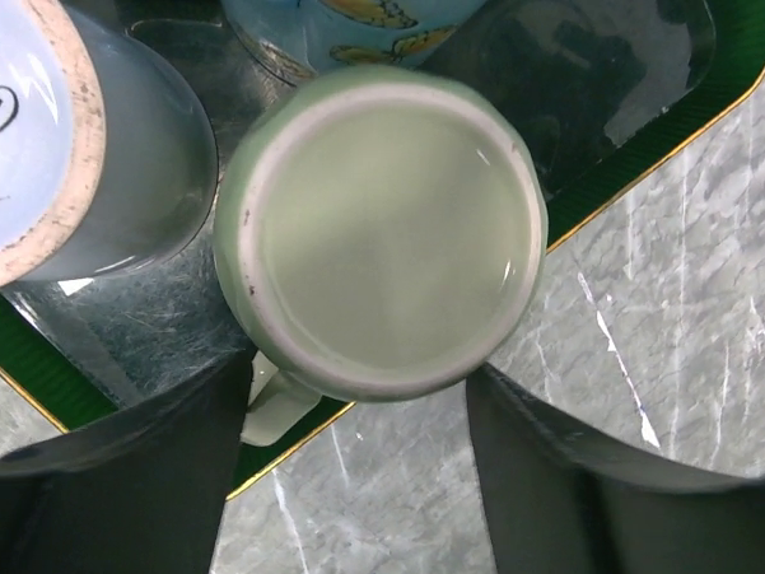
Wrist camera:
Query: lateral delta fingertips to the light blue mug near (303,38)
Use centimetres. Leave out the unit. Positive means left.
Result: 1.4
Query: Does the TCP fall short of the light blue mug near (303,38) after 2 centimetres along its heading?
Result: yep
